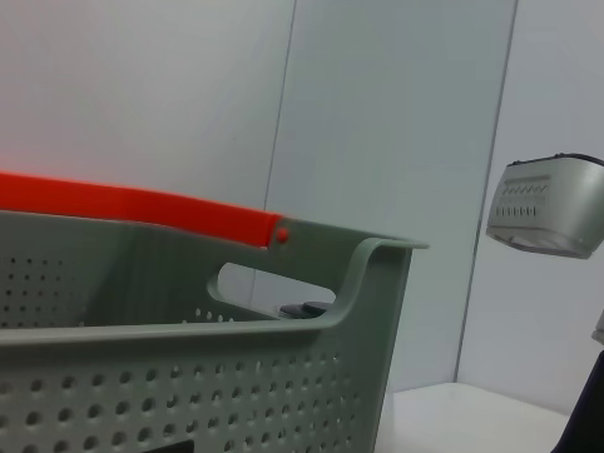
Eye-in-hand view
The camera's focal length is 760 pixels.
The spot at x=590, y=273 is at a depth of 0.87 metres.
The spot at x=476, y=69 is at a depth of 0.88 metres.
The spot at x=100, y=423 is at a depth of 0.25 metres.
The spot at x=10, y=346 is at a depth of 0.22 metres.
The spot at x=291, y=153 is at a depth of 0.67 metres.
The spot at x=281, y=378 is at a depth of 0.31 metres.
